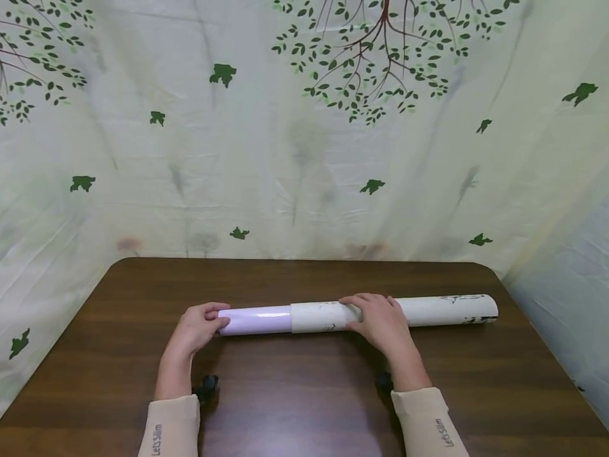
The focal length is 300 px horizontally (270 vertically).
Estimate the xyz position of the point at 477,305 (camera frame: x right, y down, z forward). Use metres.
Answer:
(0.354, 0.174, 0.632)

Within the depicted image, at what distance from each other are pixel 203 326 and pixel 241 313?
0.091 m

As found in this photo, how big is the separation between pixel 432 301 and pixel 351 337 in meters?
0.187

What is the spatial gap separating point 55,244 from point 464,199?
2.830 ft

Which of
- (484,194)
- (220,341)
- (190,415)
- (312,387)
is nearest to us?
(190,415)

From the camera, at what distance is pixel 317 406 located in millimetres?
521

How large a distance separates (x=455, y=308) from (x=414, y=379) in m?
0.231

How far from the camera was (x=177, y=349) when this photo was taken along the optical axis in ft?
1.542

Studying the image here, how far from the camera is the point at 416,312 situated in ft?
2.051

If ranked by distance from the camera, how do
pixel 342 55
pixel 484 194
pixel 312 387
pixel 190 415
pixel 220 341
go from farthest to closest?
pixel 484 194, pixel 220 341, pixel 312 387, pixel 342 55, pixel 190 415

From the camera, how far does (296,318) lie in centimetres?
60.2

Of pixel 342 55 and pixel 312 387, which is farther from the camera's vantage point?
pixel 312 387

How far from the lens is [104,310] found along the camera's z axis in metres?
0.652

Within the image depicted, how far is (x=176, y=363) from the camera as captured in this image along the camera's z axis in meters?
0.456

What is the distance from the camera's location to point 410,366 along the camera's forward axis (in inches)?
18.37

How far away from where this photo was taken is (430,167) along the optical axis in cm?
64.0

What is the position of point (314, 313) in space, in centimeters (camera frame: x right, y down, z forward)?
(1.9, 18.9, 61.0)

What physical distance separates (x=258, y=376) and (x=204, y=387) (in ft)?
0.331

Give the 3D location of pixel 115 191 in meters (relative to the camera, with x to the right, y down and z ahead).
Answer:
(-0.414, -0.091, 0.656)

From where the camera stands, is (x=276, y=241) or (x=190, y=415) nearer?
(x=190, y=415)

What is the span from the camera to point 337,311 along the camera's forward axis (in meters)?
0.615

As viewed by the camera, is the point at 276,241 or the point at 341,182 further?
the point at 276,241

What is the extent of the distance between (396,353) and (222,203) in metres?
0.483
